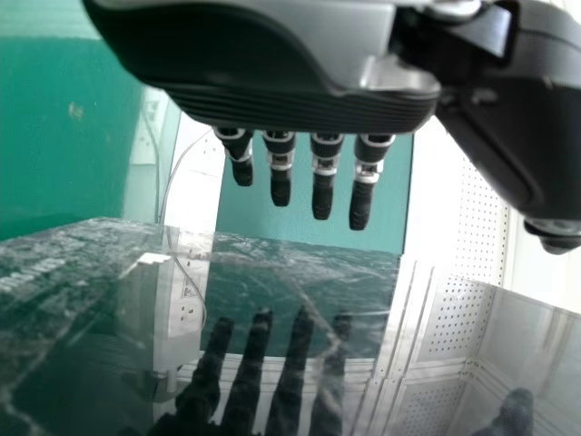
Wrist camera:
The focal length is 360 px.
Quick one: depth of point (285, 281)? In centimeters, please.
16.4 cm from the camera.

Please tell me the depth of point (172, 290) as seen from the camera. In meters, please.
0.122 m, roughly.

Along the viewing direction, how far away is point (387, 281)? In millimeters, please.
It's 196 mm away.

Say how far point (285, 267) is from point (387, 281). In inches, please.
About 2.3 in apart.

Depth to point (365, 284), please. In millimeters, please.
The camera is 179 mm from point (365, 284).

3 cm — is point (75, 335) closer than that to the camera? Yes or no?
no

